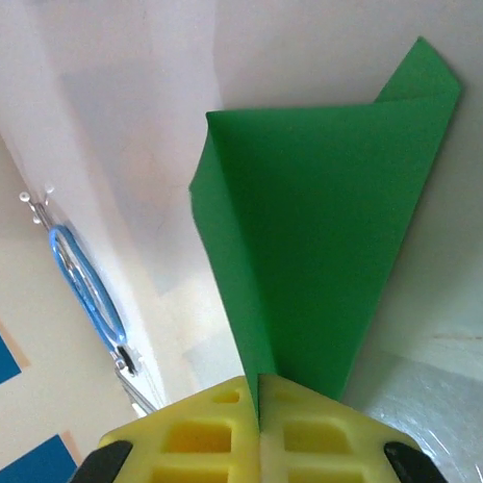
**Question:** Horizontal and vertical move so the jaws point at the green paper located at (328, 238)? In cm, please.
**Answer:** right: 1.9 centimetres and up: 2.4 centimetres

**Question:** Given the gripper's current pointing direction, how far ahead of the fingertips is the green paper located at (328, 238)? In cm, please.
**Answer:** roughly 3.4 centimetres

